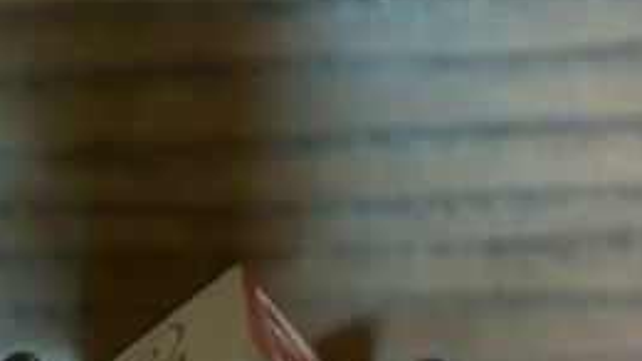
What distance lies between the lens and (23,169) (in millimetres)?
105

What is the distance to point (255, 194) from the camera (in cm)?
11.0

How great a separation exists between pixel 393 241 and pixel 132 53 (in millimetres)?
44

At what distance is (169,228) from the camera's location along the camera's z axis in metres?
0.109

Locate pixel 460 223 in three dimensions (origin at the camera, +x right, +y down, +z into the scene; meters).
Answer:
(0.019, 0.006, 0.115)

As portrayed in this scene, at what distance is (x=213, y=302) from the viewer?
0.105m

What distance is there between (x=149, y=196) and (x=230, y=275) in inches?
0.61

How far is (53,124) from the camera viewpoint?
0.342 feet

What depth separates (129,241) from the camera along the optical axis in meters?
0.109

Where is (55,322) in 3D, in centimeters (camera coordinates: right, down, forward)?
(-3.7, 2.0, 11.0)

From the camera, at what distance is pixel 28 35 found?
101 millimetres

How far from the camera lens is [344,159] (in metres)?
0.111

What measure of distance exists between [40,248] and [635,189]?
8.3cm

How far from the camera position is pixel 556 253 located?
11.8 centimetres

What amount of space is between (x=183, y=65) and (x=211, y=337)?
0.117 feet

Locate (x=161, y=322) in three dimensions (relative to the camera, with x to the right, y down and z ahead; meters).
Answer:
(-0.022, 0.020, 0.112)

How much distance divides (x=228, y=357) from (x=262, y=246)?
0.088ft

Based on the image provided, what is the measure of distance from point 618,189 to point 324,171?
41 millimetres
